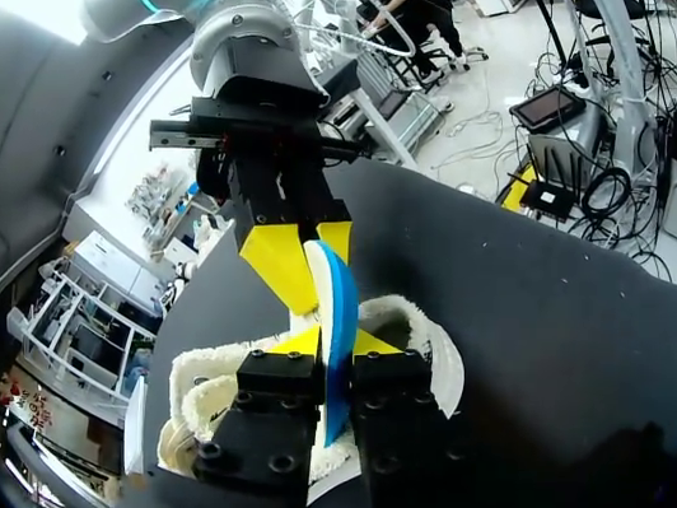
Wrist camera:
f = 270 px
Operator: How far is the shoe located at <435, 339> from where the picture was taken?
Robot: 11.8 cm
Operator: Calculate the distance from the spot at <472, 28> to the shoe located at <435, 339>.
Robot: 381.8 cm
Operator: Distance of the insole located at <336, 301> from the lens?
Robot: 10.3 cm
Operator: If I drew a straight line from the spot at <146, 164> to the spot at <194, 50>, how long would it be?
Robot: 472.6 cm
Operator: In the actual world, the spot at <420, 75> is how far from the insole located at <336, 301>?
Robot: 267.7 cm
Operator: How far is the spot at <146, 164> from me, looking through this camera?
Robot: 348.9 cm
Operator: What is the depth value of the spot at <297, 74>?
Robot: 15.0 cm
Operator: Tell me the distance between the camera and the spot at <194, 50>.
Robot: 14.8 cm
